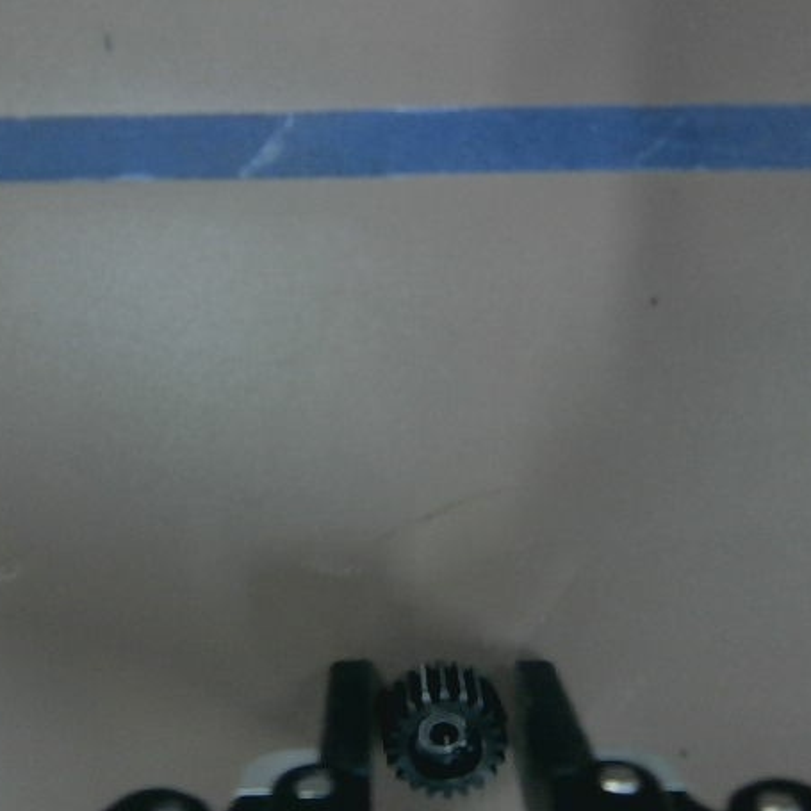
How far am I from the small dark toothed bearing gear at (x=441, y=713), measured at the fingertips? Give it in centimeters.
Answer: roughly 1.5 centimeters
